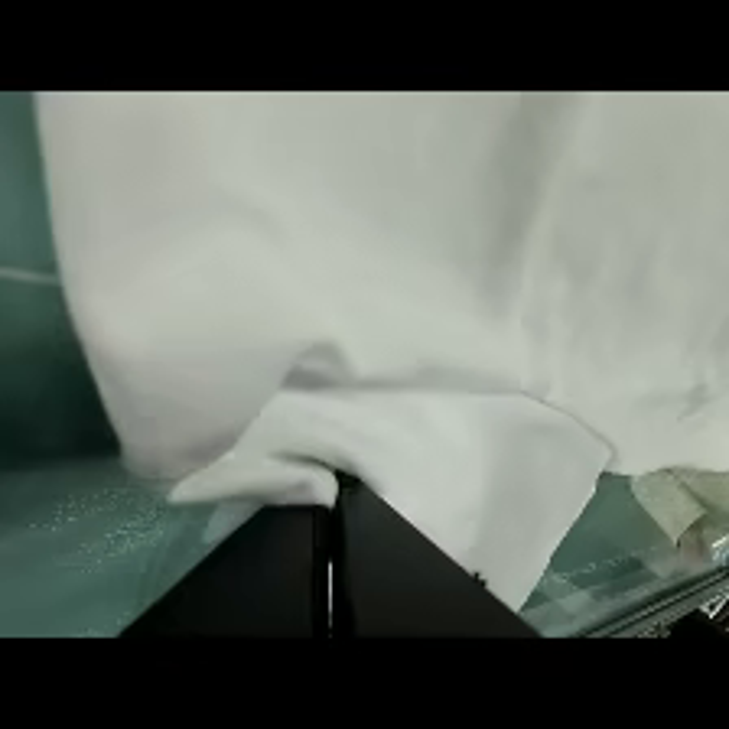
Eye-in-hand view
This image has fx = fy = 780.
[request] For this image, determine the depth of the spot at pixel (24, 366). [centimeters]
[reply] ~12.1 cm
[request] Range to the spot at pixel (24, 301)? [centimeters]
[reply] ~11.5 cm
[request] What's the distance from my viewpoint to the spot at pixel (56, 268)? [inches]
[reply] ~4.5 in
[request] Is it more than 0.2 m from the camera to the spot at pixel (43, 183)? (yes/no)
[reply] No
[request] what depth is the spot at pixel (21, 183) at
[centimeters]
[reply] ~10.5 cm
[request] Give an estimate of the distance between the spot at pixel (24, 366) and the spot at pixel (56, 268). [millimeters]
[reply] ~17 mm
